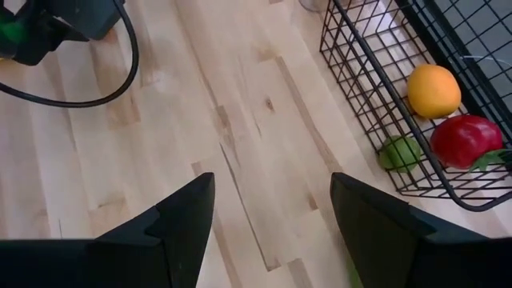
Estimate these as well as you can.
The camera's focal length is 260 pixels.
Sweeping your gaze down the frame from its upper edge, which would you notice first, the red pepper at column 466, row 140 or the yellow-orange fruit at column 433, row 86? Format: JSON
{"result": "the yellow-orange fruit"}
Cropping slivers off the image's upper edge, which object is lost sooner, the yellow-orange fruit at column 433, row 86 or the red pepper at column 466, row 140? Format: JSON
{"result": "the yellow-orange fruit"}
